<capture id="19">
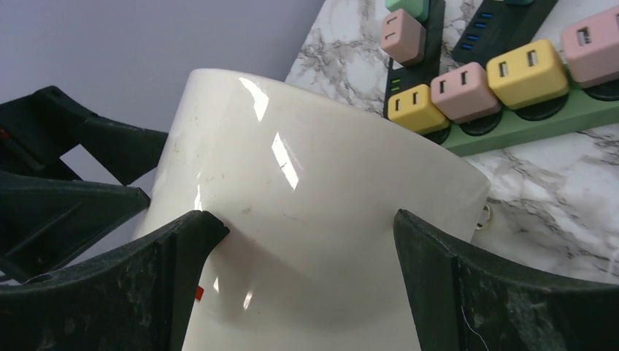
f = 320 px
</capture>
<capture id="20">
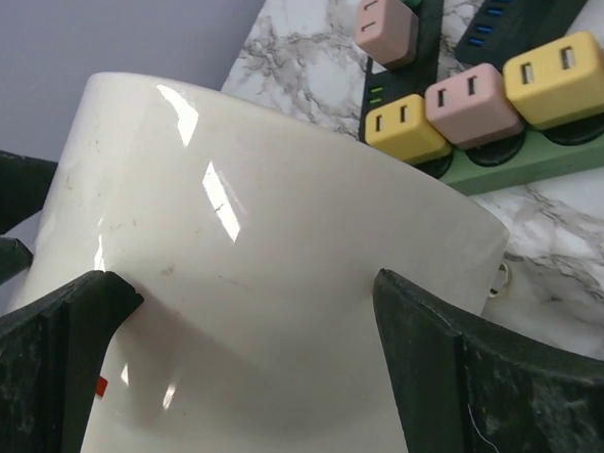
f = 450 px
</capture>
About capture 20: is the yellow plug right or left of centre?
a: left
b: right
b
